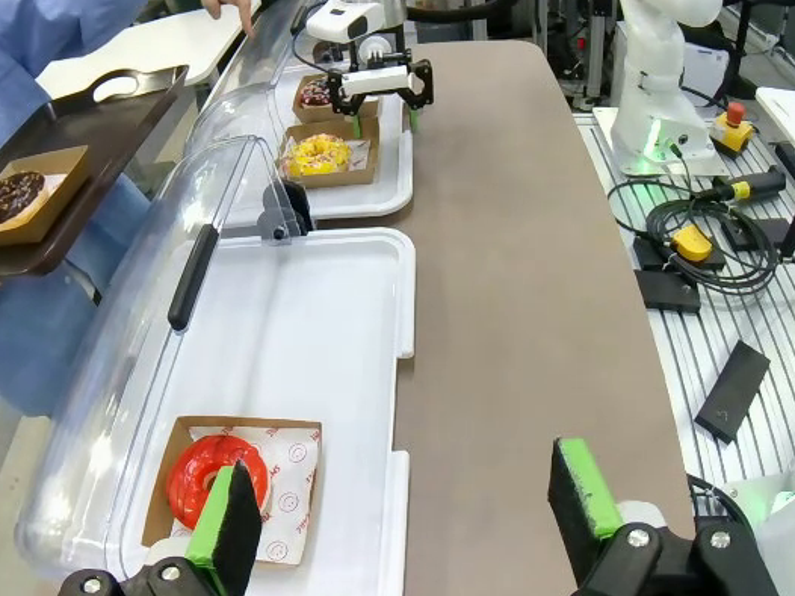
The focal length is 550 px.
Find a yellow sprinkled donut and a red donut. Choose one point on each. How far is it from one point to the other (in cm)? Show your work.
Yellow sprinkled donut: pixel (321, 153), depth ≈ 78.3 cm
Red donut: pixel (197, 466), depth ≈ 44.0 cm
Gap across the image ≈ 37.2 cm
Depth gap = 78.3 - 44.0 = 34.3 cm
Straight-line distance = sqrt(gap across the image^2 + depth gap^2) = sqrt(37.2^2 + 34.3^2) = 50.6 cm
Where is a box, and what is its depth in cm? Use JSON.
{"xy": [342, 129], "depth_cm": 83.4}
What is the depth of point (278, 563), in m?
0.39
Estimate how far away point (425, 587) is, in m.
0.39
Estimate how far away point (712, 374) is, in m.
0.68
